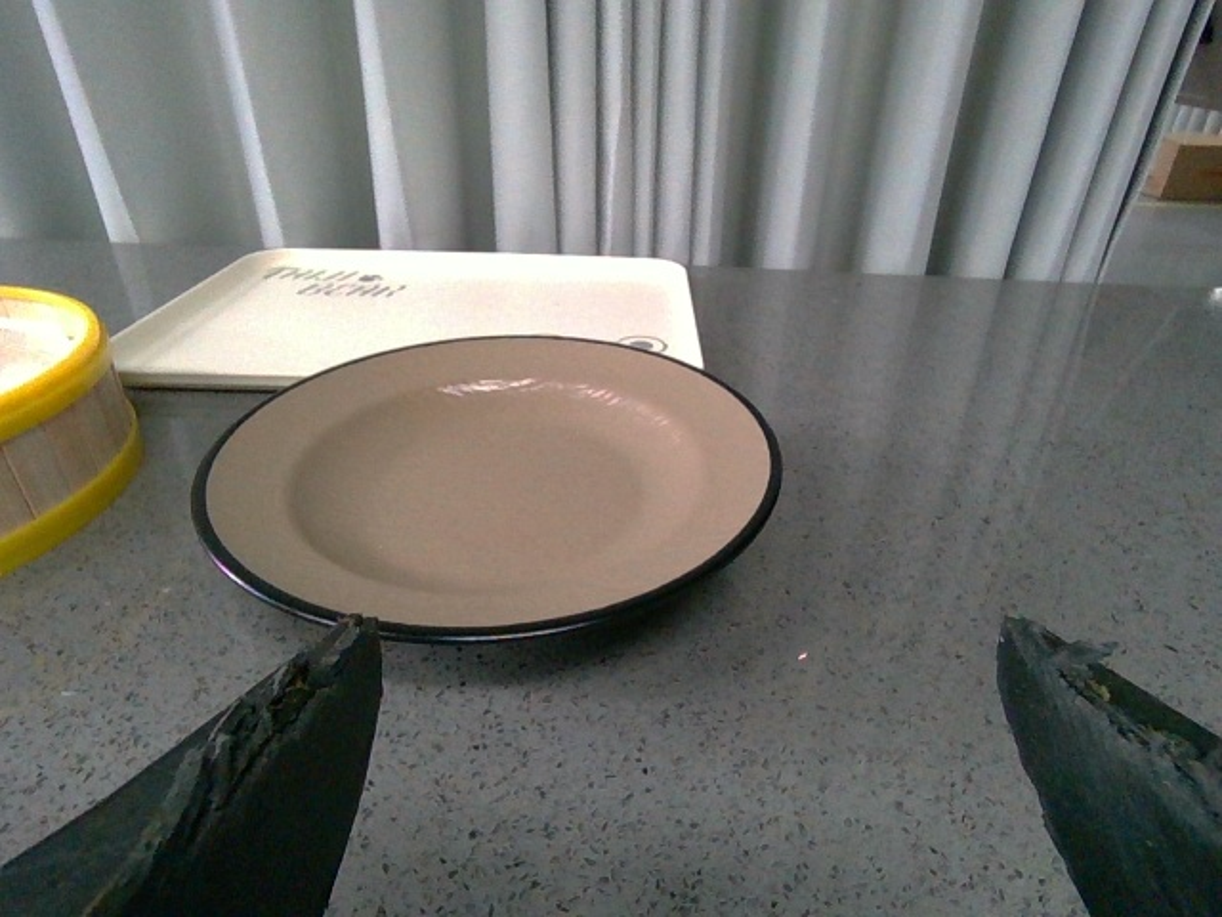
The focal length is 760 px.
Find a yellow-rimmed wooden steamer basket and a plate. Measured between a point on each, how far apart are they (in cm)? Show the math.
Yellow-rimmed wooden steamer basket: at (69, 434), depth ≈ 32.8 cm
Plate: at (478, 488), depth ≈ 34.6 cm
Offset across the image ≈ 17.7 cm
Depth offset = 34.6 − 32.8 = 1.8 cm
Straight-line distance = √(offset across the image² + depth offset²) = √(17.7² + 1.8²) = 17.8 cm
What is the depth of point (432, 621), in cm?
21.8
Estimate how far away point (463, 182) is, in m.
0.714
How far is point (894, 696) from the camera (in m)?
0.258
